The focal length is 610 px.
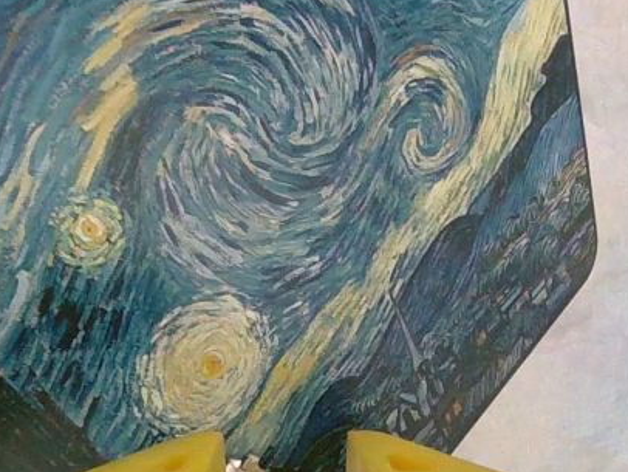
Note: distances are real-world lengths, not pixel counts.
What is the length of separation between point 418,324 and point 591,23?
0.298 meters

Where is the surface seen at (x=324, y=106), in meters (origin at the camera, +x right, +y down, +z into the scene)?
(0.002, -0.029, 0.134)

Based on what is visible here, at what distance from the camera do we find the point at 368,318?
15.7 centimetres

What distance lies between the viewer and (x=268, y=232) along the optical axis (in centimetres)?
13.0

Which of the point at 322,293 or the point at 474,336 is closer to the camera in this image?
the point at 322,293

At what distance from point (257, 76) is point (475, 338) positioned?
0.115m

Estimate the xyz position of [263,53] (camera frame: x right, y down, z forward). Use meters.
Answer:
(-0.010, -0.036, 0.121)

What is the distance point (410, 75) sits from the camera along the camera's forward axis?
0.495 ft

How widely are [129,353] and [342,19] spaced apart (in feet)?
0.273

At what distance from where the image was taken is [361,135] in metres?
0.143

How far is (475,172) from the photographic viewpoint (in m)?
0.177

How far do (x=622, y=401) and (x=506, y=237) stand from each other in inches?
16.94

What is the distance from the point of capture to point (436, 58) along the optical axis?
6.16 inches

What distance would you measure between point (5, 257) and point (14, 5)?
0.039m

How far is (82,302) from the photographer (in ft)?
0.342

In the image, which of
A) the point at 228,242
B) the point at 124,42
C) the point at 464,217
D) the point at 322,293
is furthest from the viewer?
the point at 464,217

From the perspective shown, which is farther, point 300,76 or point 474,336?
point 474,336

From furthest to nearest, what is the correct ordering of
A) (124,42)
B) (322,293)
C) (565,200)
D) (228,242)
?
(565,200) → (322,293) → (228,242) → (124,42)

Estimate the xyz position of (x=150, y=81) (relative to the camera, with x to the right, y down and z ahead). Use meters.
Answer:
(-0.029, -0.027, 0.105)

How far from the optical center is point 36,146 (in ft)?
0.309

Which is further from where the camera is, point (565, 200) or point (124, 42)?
point (565, 200)

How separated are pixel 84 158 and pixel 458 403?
142 mm

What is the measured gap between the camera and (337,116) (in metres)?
0.137
